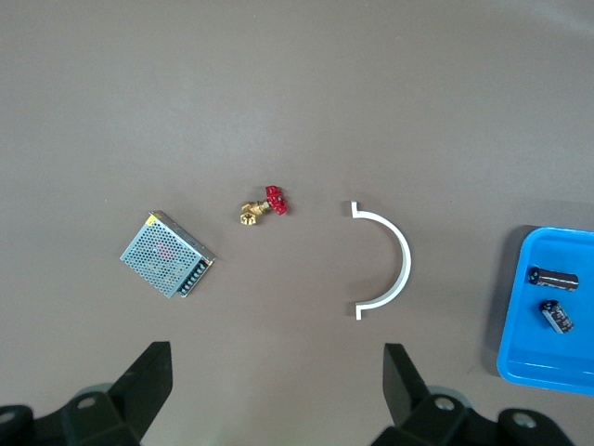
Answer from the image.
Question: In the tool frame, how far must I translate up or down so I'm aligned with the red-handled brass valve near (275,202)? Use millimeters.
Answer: It's 66mm up.

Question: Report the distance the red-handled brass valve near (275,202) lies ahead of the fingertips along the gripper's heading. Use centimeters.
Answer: Close to 40.8cm.

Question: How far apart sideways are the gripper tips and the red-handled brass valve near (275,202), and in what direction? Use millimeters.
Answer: 29mm to the left.

